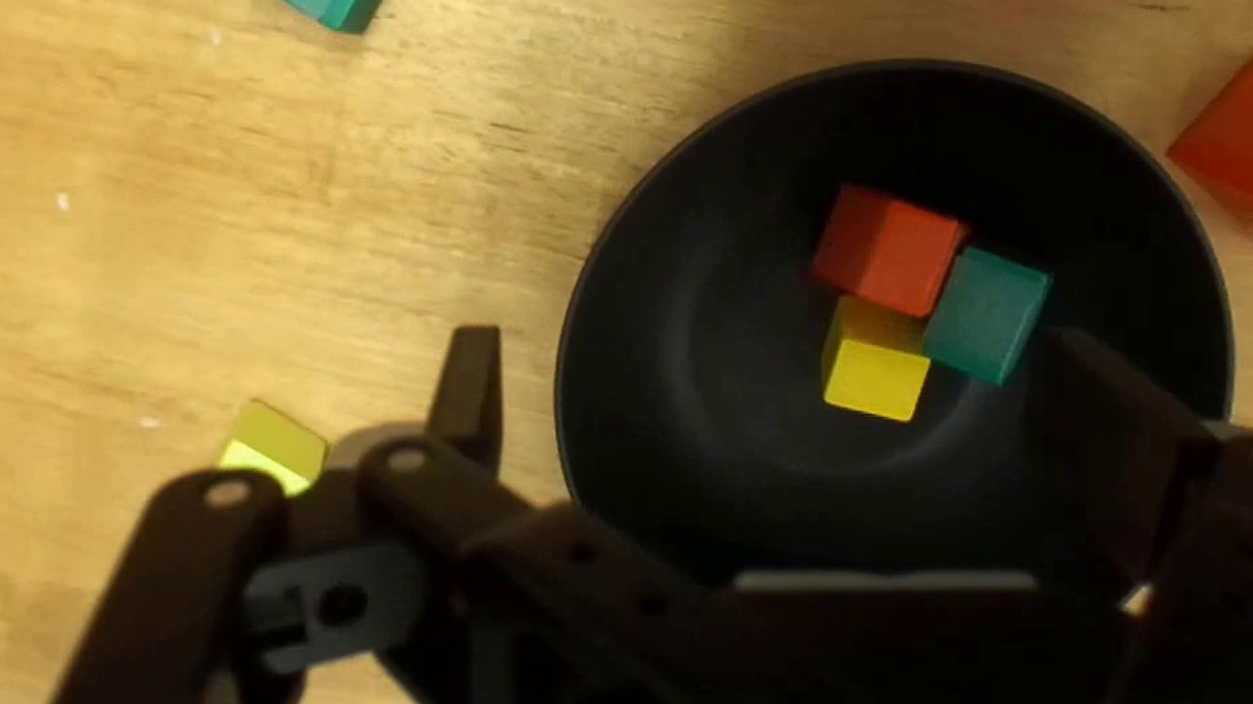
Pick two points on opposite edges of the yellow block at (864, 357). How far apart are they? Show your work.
Physical size ≈ 3.0 cm
Edges: (826, 346), (925, 376)
Size in the image = sqrt((925 - 826)^2 + (376 - 346)^2) = 103 px
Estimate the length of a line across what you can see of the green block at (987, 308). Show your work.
Physical size ≈ 3.3 cm
Edges: (962, 371), (1007, 260)
Size in the image = sqrt((1007 - 962)^2 + (371 - 260)^2) = 120 px
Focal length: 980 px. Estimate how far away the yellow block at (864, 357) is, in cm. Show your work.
Distance from the camera = focal length * physical size / size in the image = 980 * 3.0 / 103 = 28.5 cm
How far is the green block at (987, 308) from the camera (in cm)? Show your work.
Distance from the camera = focal length * physical size / size in the image = 980 * 3.3 / 120 = 26.9 cm
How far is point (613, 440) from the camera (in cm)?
28.2
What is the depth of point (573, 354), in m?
0.26
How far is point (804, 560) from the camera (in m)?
0.30
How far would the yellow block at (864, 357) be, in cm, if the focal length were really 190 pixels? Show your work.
Distance from the camera = focal length * physical size / size in the image = 190 * 3.0 / 103 = 5.5 cm
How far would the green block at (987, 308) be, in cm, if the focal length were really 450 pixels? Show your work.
Distance from the camera = focal length * physical size / size in the image = 450 * 3.3 / 120 = 12.4 cm
